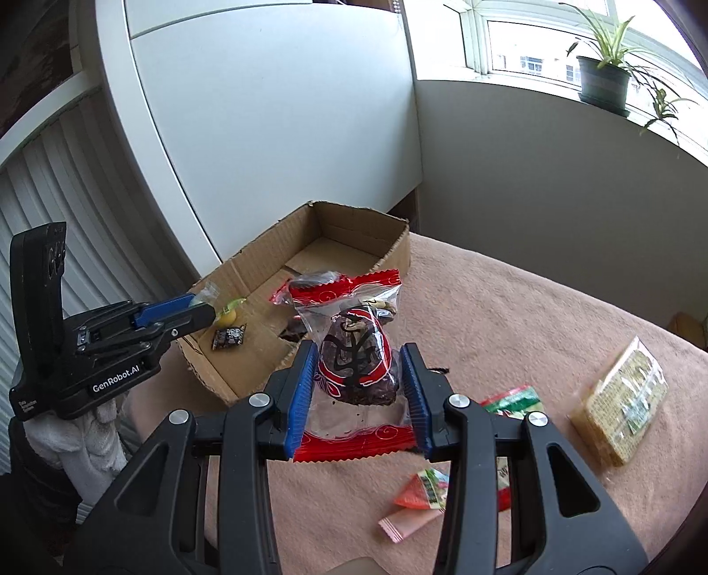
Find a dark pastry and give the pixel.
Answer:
(354, 363)

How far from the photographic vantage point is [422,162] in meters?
0.727

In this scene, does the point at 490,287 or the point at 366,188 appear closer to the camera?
the point at 490,287

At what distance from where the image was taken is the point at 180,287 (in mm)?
433

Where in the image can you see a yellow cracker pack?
(619, 409)

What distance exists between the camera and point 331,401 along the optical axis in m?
0.103

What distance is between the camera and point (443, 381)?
3.43 inches

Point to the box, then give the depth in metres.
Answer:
(394, 252), 0.264 metres

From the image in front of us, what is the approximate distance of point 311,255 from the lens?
37.3 centimetres

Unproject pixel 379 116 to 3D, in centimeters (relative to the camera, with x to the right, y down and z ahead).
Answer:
(5.2, -35.6, 51.9)

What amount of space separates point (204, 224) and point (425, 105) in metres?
0.611

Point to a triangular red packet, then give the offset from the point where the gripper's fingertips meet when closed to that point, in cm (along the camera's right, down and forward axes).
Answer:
(419, 490), offset (4.3, 10.9, 1.3)

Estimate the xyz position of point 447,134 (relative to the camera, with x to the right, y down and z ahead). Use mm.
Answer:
(241, -382, 617)

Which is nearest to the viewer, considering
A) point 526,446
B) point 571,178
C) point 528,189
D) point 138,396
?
point 526,446

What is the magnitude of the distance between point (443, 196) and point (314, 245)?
1.719 ft

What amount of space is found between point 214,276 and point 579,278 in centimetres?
86.5

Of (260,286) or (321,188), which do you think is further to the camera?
(321,188)

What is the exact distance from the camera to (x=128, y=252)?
1.092 feet

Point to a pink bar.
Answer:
(407, 524)

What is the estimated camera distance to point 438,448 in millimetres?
62

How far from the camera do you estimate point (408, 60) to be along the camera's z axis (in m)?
0.518

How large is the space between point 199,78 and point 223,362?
346mm
